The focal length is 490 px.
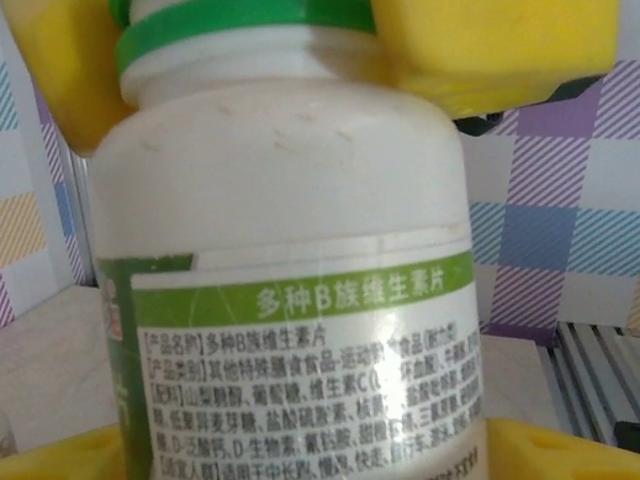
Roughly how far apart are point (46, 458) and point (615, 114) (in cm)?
66.4

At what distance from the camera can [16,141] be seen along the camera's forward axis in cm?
67.8

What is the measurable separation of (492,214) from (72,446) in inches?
25.11

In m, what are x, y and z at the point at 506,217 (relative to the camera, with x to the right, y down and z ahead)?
(0.247, -0.029, 0.646)

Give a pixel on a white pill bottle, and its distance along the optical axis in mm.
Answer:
(297,272), 49 mm

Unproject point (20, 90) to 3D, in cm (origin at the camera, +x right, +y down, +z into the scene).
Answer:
(-42.3, -21.0, 68.3)

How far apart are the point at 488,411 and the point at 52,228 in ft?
2.20

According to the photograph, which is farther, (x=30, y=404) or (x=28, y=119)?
(x=28, y=119)

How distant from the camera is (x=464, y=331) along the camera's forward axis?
0.07m

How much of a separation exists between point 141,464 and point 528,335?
713mm

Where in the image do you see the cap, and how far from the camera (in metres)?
(234,15), 0.050 metres

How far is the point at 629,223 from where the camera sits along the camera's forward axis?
61.0cm

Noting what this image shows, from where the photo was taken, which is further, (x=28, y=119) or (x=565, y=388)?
(x=28, y=119)

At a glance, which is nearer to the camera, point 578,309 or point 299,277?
point 299,277

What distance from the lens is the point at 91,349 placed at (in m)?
0.60

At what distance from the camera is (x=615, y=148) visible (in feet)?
1.93

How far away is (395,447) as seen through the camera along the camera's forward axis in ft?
0.20

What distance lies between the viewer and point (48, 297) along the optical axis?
28.97 inches

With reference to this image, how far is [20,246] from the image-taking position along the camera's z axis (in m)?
0.68
